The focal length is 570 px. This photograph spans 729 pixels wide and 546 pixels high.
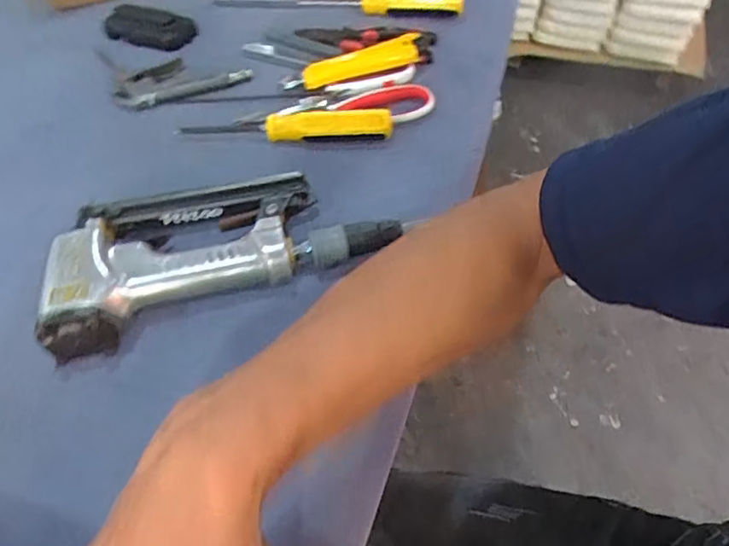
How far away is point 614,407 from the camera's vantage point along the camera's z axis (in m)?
1.151

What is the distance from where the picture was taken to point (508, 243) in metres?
0.301

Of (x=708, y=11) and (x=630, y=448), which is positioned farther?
(x=708, y=11)

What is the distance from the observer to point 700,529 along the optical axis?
0.479 m

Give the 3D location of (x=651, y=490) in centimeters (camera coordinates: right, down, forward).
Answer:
(54.2, 41.0, 106.7)

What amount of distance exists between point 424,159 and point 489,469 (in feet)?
2.569

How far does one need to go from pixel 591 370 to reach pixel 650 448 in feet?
0.587

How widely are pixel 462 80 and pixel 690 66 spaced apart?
1.355m

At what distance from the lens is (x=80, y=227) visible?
1.397 feet

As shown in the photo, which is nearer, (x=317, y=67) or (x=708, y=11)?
(x=317, y=67)

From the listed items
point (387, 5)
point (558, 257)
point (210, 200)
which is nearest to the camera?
point (558, 257)

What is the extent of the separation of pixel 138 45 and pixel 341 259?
0.411 meters

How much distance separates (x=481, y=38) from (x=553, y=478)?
0.863m

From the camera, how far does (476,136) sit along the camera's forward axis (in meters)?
0.542

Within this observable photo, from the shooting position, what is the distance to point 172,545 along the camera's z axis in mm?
190

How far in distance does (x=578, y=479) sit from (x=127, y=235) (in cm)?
100.3

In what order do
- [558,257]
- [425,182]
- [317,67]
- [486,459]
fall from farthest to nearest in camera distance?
[486,459]
[317,67]
[425,182]
[558,257]

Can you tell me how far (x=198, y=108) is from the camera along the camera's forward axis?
21.70 inches

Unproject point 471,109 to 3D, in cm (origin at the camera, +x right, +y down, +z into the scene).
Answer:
(10.8, -16.5, 57.0)

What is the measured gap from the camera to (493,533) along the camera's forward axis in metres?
0.524

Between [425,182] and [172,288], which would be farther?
[425,182]

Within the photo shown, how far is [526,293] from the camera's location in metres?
0.316

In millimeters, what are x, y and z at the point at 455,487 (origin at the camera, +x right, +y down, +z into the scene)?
(93, 219, 577)
